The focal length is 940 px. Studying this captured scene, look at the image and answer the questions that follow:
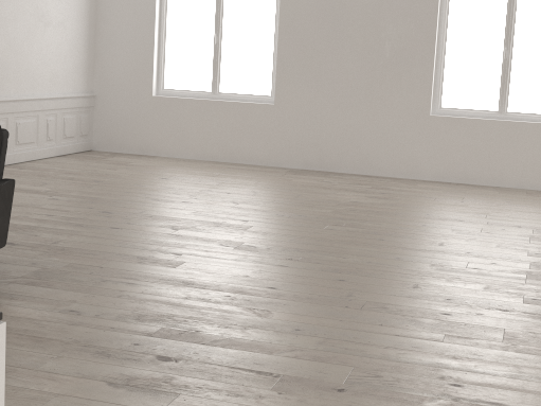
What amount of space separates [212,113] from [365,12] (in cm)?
246

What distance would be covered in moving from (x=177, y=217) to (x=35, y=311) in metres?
3.17

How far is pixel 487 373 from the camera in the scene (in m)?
4.56

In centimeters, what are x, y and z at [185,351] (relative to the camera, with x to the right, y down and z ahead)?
(-42, 73, 462)

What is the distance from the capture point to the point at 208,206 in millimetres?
8972

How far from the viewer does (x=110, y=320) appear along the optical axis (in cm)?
506

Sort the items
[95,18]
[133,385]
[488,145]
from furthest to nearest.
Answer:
1. [95,18]
2. [488,145]
3. [133,385]

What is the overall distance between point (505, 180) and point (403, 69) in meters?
1.88

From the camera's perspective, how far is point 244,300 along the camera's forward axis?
18.5 ft

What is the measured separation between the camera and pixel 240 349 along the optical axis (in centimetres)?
471

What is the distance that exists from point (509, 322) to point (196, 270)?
2.08 m

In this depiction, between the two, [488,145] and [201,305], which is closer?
[201,305]

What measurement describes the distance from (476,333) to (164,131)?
8.22 metres

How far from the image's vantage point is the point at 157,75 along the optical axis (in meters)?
12.9

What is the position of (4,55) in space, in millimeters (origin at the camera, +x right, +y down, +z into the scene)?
(-3096, -1714, 10819)

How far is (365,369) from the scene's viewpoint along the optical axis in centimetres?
452

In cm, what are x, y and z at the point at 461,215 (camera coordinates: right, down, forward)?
(188, 12, 926)

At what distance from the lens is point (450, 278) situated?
6.53m

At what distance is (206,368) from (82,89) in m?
8.93

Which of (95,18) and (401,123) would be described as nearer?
(401,123)

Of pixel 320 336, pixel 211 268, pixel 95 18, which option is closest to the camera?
pixel 320 336

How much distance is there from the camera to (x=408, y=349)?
4868 millimetres

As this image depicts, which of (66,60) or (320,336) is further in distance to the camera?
(66,60)
